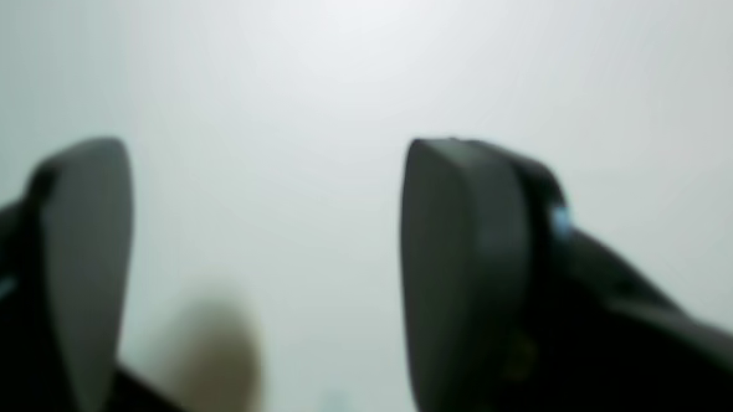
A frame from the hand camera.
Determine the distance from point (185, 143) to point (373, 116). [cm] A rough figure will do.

5 cm

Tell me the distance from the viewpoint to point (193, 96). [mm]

163 mm

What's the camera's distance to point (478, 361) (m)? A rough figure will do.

0.09 m

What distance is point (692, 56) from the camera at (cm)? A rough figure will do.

21 cm

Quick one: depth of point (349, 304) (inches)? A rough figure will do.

7 in

